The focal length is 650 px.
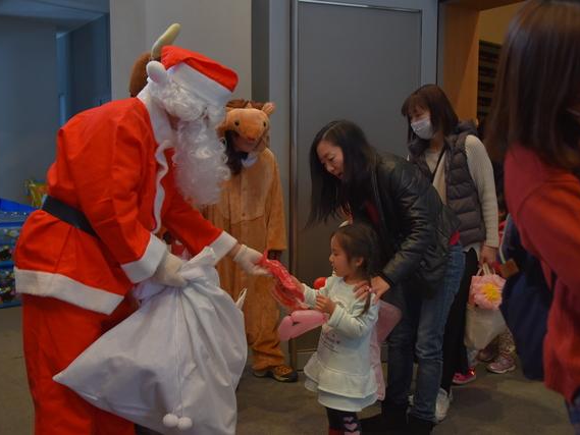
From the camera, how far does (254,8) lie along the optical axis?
3483 millimetres

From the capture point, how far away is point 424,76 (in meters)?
3.65

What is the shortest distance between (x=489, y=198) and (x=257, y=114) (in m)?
1.12

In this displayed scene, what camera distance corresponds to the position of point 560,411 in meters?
3.00

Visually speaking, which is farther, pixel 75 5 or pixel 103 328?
pixel 75 5

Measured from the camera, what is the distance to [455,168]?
2.90 m

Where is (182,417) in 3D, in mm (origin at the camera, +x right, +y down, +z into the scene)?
(-292, 544, 1778)

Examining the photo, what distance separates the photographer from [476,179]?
292 centimetres

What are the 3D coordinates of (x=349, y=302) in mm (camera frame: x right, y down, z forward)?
(204, 292, 2250)

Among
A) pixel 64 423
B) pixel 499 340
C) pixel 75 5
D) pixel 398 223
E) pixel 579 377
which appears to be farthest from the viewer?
pixel 75 5

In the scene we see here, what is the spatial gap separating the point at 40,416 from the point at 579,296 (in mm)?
1422

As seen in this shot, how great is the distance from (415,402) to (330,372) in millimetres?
573

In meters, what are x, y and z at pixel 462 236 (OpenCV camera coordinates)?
(0.77, 0.09, 2.91)

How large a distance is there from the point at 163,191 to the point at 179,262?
25 centimetres

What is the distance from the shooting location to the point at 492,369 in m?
3.57

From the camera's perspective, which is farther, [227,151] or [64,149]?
[227,151]

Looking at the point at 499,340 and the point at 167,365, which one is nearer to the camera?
the point at 167,365

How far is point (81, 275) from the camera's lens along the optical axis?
5.73 feet

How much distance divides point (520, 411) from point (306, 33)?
213 cm

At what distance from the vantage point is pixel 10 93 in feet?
23.6

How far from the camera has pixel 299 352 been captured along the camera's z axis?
3572 mm

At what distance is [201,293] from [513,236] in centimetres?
98

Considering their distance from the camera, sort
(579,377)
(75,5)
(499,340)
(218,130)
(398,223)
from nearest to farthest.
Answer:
(579,377)
(398,223)
(218,130)
(499,340)
(75,5)
